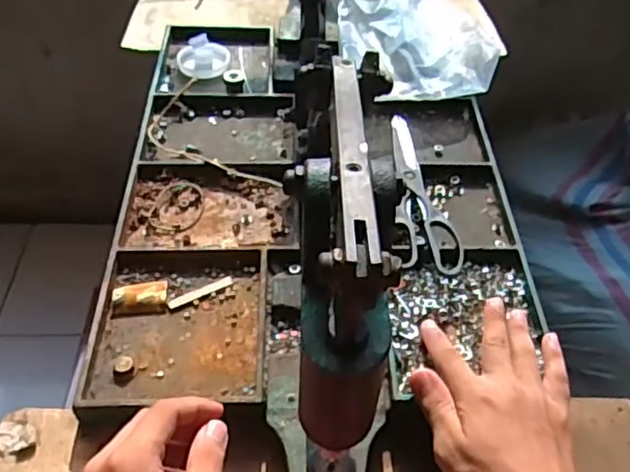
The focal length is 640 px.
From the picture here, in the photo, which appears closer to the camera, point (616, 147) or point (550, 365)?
point (550, 365)

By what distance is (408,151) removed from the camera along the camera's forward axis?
633 millimetres

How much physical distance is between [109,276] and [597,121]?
107.8cm

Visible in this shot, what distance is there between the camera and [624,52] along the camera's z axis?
4.112 feet

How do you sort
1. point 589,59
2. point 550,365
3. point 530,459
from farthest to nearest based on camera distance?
point 589,59, point 550,365, point 530,459

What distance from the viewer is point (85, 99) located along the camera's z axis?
127.4 cm

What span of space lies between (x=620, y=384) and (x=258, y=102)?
2.690ft

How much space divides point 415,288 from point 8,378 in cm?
110.6

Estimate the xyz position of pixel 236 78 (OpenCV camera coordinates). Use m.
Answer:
(-0.087, -0.175, 0.710)

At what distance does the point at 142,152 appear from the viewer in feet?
2.130

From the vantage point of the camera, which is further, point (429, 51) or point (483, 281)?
point (429, 51)

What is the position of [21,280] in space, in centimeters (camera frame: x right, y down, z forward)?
(-65.9, 10.0, 145.8)

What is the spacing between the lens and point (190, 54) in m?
0.763

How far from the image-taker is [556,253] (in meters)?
1.174

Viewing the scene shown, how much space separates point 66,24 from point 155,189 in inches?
29.10

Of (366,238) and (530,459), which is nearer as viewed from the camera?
(366,238)

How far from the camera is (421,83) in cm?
68.5

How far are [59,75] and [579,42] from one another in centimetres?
101.3

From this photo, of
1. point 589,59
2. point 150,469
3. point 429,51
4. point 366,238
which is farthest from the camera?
point 589,59

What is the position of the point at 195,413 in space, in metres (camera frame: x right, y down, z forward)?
(-0.074, 0.110, 0.399)

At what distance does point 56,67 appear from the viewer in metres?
1.248

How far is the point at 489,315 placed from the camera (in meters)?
0.494

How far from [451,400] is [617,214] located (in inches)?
33.35
